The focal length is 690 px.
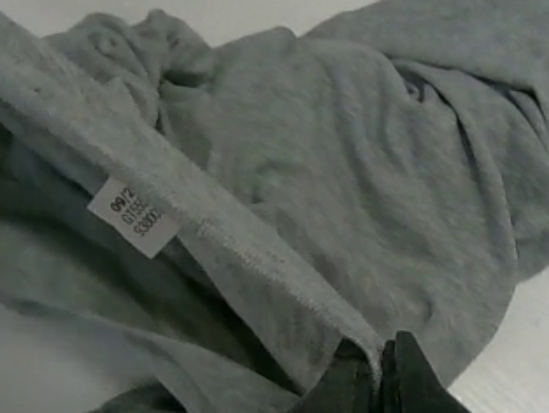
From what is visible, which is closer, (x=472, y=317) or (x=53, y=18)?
(x=472, y=317)

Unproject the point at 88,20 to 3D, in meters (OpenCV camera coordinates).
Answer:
(-0.093, -0.094, 0.373)

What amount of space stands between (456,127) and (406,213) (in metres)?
0.054

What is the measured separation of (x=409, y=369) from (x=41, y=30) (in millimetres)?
391

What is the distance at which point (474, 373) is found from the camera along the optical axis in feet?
1.096

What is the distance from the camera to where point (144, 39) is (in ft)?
1.191

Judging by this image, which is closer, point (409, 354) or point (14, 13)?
point (409, 354)

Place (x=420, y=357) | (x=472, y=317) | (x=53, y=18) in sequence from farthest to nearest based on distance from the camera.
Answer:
(x=53, y=18)
(x=472, y=317)
(x=420, y=357)

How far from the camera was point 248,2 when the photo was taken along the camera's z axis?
437mm

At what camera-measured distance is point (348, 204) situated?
1.095 ft

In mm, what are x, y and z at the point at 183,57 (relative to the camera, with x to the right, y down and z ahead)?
(-47, -78, 378)

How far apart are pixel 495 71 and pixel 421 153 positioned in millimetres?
69

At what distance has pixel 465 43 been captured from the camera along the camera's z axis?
1.223ft

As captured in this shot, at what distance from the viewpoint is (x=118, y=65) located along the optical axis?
34.8 centimetres

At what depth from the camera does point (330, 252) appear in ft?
0.978

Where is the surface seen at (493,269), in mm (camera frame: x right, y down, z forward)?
(108, 31, 329)

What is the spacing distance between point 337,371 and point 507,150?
0.271 metres

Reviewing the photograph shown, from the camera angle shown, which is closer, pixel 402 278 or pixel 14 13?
pixel 402 278

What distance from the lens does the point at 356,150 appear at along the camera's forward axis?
34.0cm

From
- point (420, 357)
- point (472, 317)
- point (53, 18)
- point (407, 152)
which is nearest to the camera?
point (420, 357)

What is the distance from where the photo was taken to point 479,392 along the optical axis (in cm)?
33.0

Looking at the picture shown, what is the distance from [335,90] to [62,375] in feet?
0.652

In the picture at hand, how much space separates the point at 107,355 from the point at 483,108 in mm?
231
